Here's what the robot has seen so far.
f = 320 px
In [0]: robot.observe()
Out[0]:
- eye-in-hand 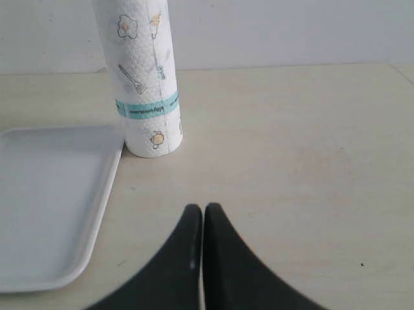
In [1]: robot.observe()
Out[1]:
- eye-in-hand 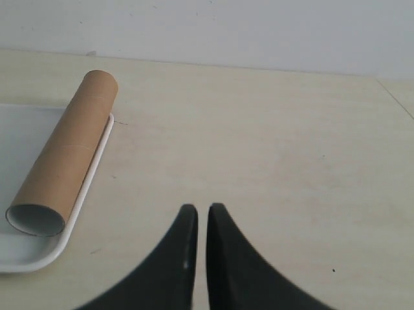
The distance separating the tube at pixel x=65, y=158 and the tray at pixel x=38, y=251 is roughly 3.5 inches.
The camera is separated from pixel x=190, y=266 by 3.1 inches.
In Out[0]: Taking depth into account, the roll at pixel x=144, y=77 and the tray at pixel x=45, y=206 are 7.1 inches apart.
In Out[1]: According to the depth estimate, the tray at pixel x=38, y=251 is 11.3 inches from the camera.
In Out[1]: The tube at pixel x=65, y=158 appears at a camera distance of 12.8 inches.
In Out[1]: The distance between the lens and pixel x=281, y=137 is 18.1 inches.
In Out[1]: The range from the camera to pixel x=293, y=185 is 15.0 inches.
